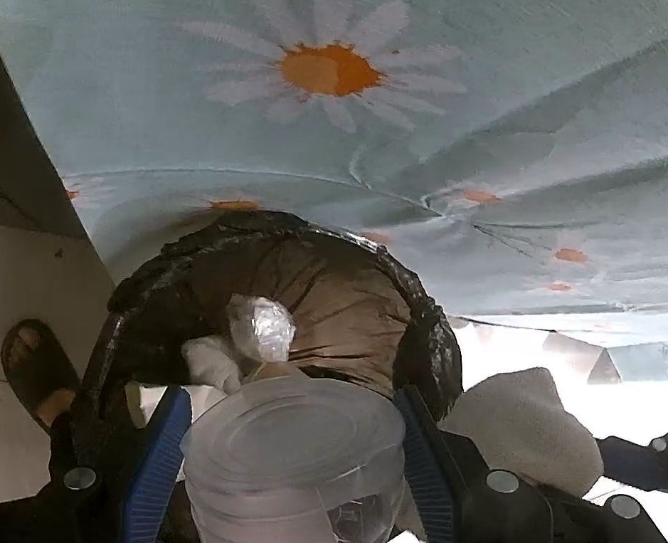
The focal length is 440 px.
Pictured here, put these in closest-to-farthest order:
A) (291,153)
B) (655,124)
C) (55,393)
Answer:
(655,124)
(291,153)
(55,393)

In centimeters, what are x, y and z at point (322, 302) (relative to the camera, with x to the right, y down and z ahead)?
(-0.9, 2.4, 35.2)

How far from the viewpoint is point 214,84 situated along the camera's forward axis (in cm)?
9.9

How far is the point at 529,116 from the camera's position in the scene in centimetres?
10.2

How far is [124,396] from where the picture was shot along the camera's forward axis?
0.26 meters

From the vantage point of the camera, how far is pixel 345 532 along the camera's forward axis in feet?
0.30

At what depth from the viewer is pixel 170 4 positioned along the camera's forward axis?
6.7 centimetres

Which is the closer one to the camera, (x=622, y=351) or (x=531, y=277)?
(x=531, y=277)

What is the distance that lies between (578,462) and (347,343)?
0.812 feet

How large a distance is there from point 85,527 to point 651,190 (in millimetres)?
178

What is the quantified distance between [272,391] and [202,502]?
0.04m

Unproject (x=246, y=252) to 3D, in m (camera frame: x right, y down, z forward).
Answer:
(-0.055, -0.012, 0.273)

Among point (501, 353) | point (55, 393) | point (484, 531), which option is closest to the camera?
point (484, 531)

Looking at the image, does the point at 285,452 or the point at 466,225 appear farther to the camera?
the point at 466,225

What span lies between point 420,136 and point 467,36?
53 mm

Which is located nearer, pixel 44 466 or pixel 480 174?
pixel 480 174

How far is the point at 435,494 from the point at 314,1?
98mm

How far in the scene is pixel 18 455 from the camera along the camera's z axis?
1.927 feet

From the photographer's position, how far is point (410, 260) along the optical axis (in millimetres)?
309

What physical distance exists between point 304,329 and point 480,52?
311mm

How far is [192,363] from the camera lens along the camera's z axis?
0.32 metres

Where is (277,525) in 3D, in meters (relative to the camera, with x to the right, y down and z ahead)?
(-0.012, 0.057, 0.086)

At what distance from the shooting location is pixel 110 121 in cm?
11.0
